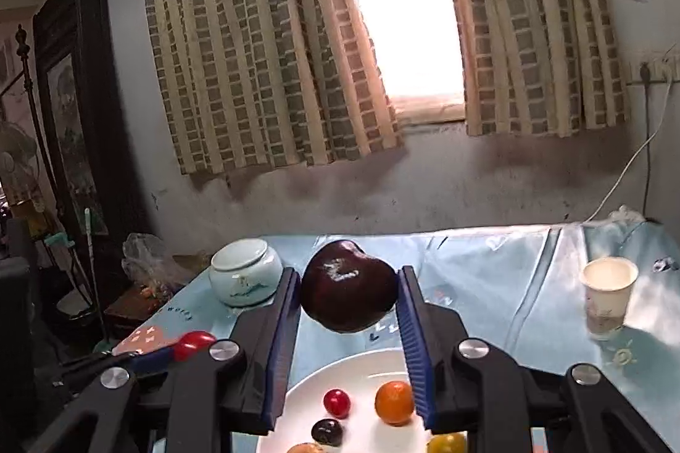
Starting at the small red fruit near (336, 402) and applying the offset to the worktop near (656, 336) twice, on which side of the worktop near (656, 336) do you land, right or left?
right
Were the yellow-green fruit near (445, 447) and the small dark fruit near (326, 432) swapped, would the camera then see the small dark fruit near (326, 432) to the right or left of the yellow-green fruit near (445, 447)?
right
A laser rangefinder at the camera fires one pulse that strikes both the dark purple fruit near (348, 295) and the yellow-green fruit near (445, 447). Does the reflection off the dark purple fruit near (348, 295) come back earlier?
yes
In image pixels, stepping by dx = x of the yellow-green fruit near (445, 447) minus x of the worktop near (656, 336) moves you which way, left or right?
left
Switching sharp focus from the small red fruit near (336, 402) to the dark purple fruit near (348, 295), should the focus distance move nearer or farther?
nearer
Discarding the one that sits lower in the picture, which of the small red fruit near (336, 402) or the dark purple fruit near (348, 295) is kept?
the dark purple fruit
